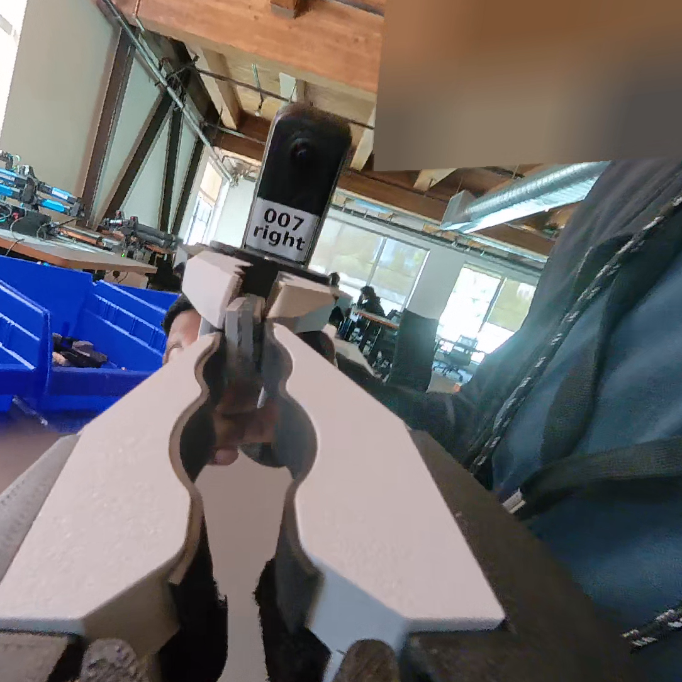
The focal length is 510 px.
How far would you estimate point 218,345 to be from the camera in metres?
0.12

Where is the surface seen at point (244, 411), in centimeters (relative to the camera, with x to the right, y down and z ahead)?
(-5.3, 3.7, 25.2)

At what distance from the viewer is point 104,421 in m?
0.09

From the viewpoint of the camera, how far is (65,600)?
5.7cm

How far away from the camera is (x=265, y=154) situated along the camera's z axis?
29.2cm

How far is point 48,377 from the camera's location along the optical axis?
0.42 metres

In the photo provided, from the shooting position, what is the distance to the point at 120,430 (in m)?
0.09

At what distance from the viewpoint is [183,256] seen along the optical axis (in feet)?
0.76

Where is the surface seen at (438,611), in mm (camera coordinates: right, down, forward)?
(11, 35, 66)

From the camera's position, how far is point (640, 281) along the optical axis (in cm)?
25.0

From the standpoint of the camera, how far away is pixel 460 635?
2.52 inches
